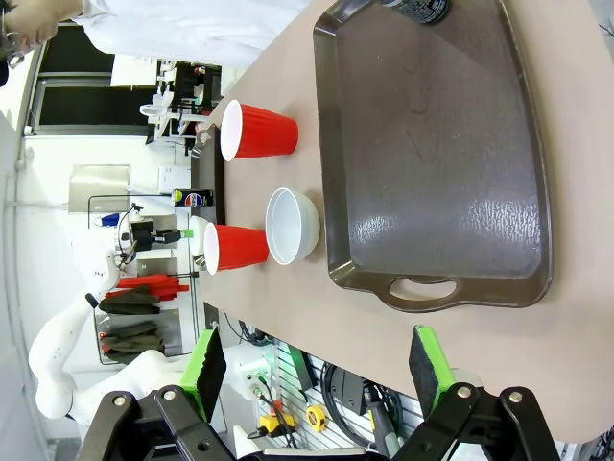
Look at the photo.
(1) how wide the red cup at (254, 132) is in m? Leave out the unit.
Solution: 0.076
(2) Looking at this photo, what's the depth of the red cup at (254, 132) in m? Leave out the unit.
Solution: 0.499
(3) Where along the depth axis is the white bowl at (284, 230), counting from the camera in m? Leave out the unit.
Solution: 0.559
